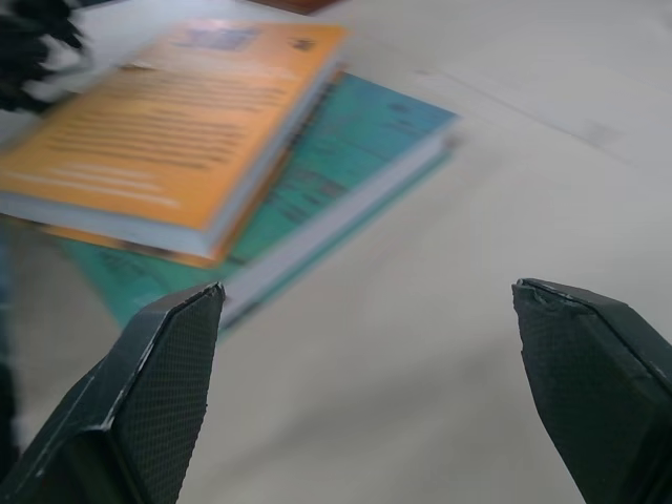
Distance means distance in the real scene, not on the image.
how far is it pixel column 576, row 432 to pixel column 322, row 187
A rough figure will do. -> Roughly 18 cm
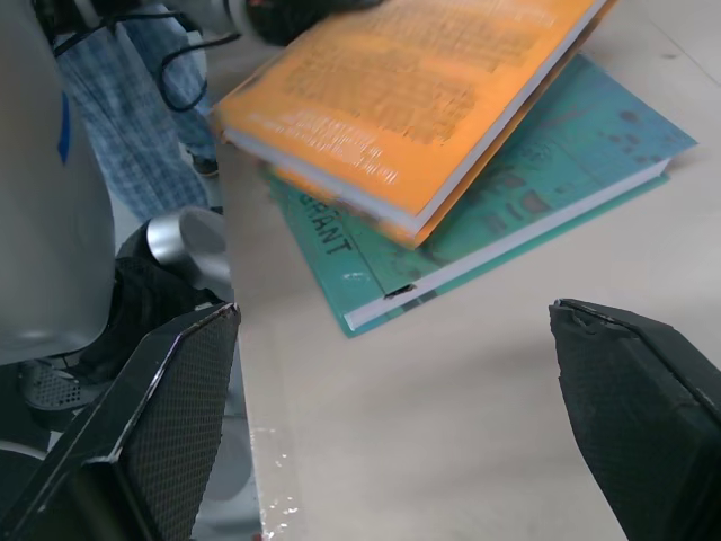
how far is it pixel column 352, row 369 to pixel column 605, row 451
A rough figure will do. -> Roughly 17 cm
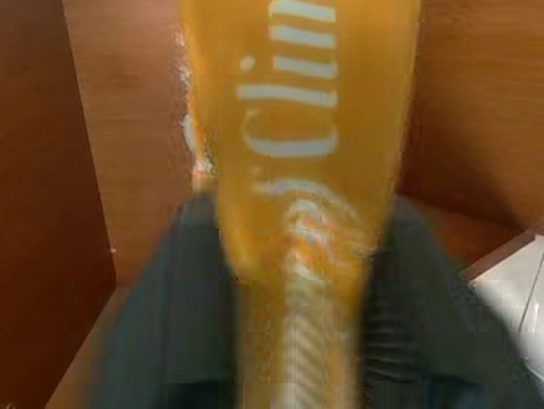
how far is it pixel column 290, row 52 to pixel column 185, row 330
A rough figure will do. -> Roughly 3 cm
